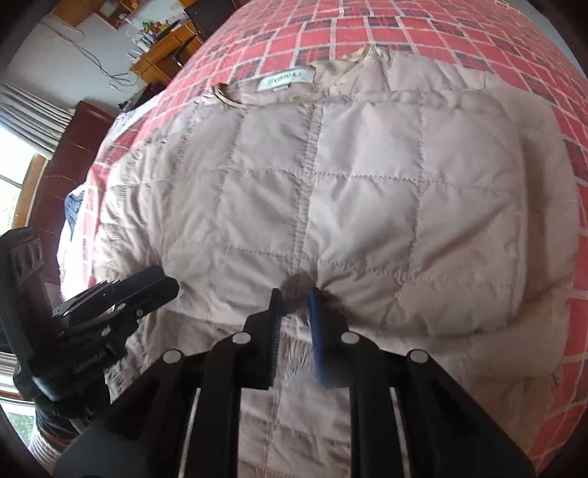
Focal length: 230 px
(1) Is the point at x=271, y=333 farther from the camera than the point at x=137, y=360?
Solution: no
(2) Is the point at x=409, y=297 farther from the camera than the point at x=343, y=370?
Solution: yes
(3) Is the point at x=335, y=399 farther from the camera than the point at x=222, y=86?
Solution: no
